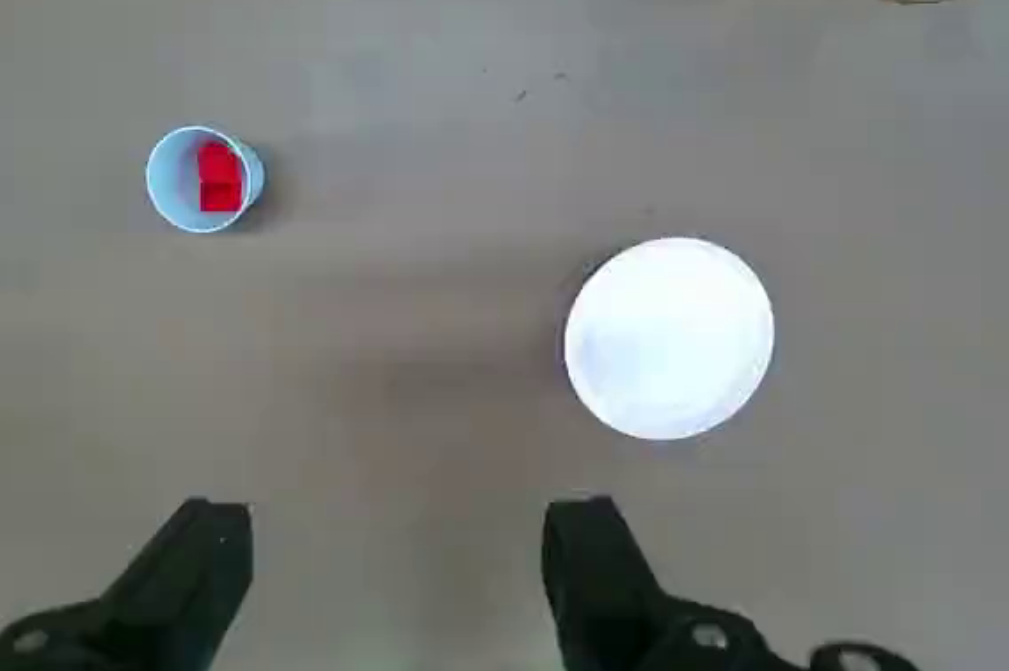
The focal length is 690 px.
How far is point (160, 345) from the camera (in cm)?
61.1
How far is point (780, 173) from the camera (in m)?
0.587
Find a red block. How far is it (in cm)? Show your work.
Pixel: (219, 180)
Edge pixels: (221, 141), (221, 212)
Span in pixels = 212 - 141 = 71 px
Physical span ~ 5.7 cm
Distance from the camera = focal length * physical span / span in pixels = 690 * 5.7 / 71 = 55.4 cm
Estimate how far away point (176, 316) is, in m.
0.606
